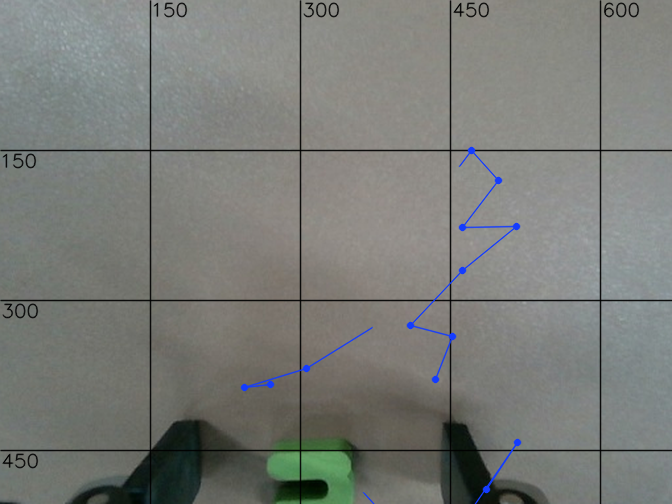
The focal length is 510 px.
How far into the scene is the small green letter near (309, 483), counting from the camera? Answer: about 5.9 inches
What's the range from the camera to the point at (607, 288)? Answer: about 5.5 inches
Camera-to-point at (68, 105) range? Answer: about 5.5 inches
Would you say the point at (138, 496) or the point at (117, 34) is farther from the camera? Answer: the point at (117, 34)
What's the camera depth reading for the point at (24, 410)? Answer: about 5.9 inches
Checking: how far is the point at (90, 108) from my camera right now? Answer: about 5.5 inches
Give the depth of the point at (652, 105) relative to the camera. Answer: about 5.3 inches
